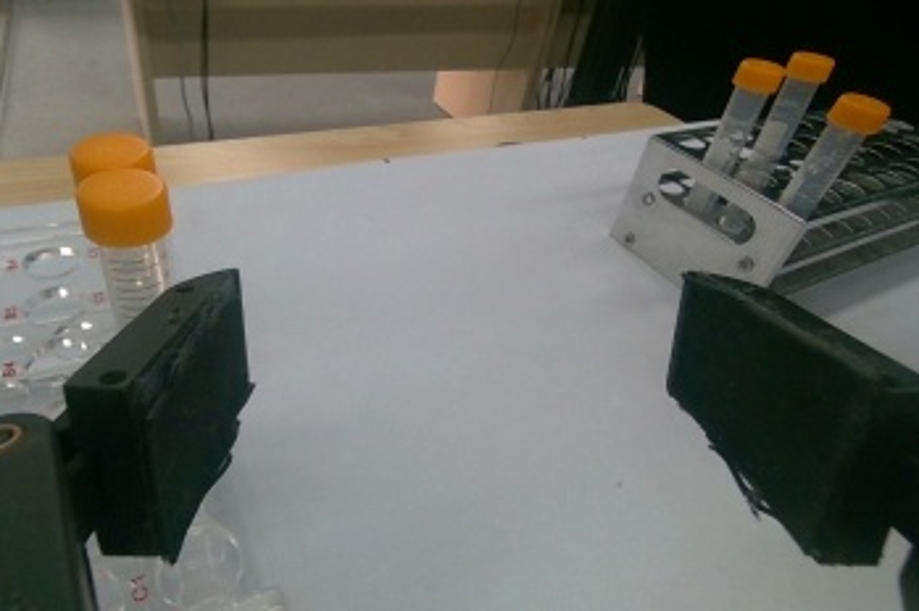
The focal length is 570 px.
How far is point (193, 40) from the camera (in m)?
1.369
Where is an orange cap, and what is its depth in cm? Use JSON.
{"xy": [119, 196], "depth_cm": 13.6}
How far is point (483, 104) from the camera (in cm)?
203.6
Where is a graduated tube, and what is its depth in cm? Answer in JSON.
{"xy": [854, 117], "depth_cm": 25.8}
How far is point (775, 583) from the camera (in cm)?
21.0
